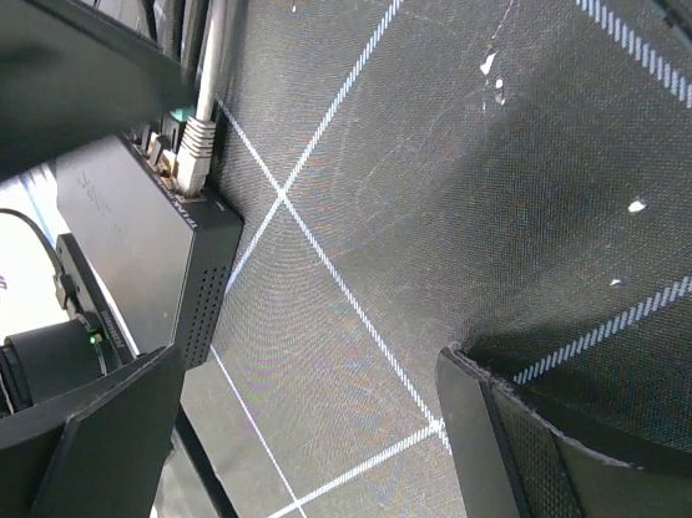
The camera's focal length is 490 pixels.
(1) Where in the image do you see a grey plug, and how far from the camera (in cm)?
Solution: x=196, y=135, 20.1 centimeters
